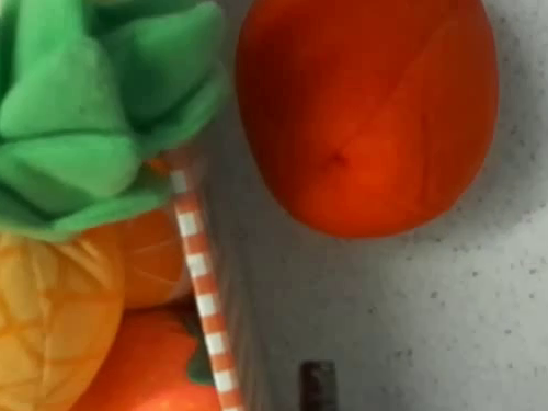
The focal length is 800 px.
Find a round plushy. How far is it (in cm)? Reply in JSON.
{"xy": [366, 45], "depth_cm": 19.7}
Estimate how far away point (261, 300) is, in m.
0.307
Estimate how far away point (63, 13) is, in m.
0.148
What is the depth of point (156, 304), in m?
0.262
